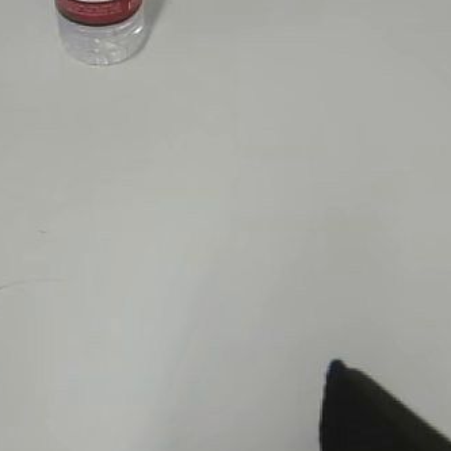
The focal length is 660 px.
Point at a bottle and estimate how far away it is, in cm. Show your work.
Position in the image: (98, 4)
Opposite edges: (58, 18), (144, 18)
Size in the image = 144 - 58 = 86 px
Physical size ≈ 6.0 cm
Depth = focal length * physical size / size in the image = 660 * 6.0 / 86 = 46.0 cm
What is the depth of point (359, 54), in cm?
49.5
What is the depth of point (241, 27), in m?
0.514
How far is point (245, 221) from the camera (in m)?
0.411
